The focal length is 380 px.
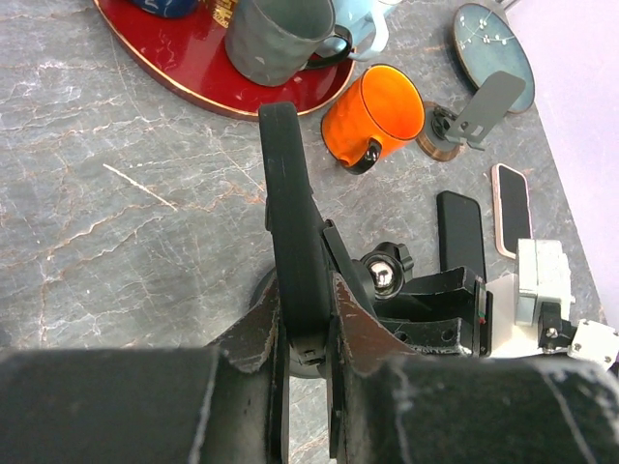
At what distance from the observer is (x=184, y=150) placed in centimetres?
35.5

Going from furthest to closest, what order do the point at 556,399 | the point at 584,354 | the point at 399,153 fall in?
the point at 399,153, the point at 584,354, the point at 556,399

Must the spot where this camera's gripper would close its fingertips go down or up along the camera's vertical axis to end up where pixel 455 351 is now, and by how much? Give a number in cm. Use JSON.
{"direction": "down", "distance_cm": 5.3}

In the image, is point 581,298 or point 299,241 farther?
point 581,298

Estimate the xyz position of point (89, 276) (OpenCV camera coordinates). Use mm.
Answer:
(-175, 34, 291)

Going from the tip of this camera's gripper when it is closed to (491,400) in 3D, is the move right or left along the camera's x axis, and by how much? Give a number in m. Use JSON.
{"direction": "right", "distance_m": 0.017}

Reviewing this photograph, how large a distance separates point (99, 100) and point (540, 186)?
67.7 cm

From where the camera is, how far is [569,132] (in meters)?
0.723

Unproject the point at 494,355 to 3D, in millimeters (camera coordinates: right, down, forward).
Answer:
(113, 76, 236)

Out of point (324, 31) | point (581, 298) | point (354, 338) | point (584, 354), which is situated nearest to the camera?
point (354, 338)

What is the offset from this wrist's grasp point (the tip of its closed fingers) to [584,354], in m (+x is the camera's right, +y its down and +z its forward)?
(0.137, 0.042, 0.039)

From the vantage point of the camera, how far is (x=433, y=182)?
0.522m

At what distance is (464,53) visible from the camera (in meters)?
0.631

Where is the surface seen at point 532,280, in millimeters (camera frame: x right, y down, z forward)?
(119, 26, 206)

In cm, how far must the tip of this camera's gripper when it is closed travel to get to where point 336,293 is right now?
3.3

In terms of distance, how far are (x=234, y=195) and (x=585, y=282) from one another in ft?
2.102

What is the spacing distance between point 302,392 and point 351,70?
0.366 meters

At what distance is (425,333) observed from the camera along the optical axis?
246 millimetres

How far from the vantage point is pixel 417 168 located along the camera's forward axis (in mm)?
513

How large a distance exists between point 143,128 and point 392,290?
0.264m

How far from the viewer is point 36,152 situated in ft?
0.964

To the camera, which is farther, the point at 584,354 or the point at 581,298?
the point at 581,298

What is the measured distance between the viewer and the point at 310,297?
100 mm

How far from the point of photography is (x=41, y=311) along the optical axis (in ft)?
0.888

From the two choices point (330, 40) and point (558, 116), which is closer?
point (330, 40)

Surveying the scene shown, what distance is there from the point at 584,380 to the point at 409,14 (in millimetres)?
681

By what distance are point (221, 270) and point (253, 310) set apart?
0.252m
